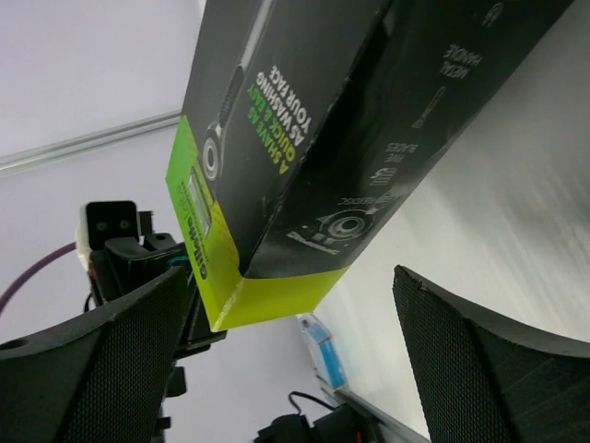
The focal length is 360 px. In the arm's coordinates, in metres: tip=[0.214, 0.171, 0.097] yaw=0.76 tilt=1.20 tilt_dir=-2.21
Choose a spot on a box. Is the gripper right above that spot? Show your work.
Box: pixel (324, 105)
Spot straight below the gripper: (465, 206)
Error right in the image ≈ -0.006 m
Error up in the image ≈ 0.078 m
Image right, in the arm's axes = (cos(yaw), sin(yaw)) = (cos(0.76), sin(0.76)) = (0.725, 0.689)
Image up, in the arm's axes = (-sin(yaw), cos(yaw)) = (-0.689, 0.725)
Move = error right × image right + error up × image up = -0.006 × (0.725, 0.689) + 0.078 × (-0.689, 0.725) = (-0.058, 0.052) m
Target = tip + move = (0.214, 0.171) + (-0.058, 0.052) = (0.156, 0.223) m
Length of the move = √((-0.058)² + 0.052²) = 0.078 m
Lined up (within 0.02 m)? 0.078 ≥ 0.02, so no
